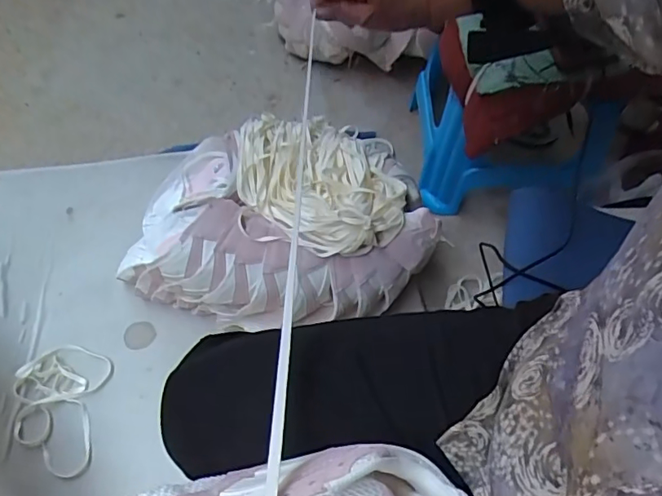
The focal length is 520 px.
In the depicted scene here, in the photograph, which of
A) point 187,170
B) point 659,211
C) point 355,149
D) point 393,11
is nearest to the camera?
point 659,211

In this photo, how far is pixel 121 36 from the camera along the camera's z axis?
121.8 cm

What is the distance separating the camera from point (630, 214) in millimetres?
594

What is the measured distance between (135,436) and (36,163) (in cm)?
64.2

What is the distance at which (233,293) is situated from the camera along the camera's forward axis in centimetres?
73.3

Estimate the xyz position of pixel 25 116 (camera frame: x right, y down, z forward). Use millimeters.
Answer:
(-658, -284, 1122)

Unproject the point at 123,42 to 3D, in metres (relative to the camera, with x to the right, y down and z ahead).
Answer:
(-0.483, -0.477, 1.212)

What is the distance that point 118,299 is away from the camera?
86.9 centimetres

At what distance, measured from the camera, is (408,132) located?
1215 mm

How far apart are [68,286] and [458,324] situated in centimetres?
72.1

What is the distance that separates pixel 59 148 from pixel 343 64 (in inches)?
24.82

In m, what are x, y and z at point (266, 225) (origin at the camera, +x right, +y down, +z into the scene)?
(-0.093, -0.032, 0.744)

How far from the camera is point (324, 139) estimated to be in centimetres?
82.9

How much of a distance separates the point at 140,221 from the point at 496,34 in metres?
0.699

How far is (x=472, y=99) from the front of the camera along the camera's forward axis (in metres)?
0.723

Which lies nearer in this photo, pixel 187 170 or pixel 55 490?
pixel 55 490

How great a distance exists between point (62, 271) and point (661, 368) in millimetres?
916

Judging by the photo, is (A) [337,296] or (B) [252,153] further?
(B) [252,153]

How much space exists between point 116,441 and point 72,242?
37.2 centimetres

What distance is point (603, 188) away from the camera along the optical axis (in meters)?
0.862

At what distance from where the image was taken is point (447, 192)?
0.915 metres

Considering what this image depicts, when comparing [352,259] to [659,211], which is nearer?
[659,211]

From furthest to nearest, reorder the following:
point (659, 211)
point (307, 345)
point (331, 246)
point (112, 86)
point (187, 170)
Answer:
point (112, 86) > point (187, 170) > point (331, 246) > point (307, 345) > point (659, 211)
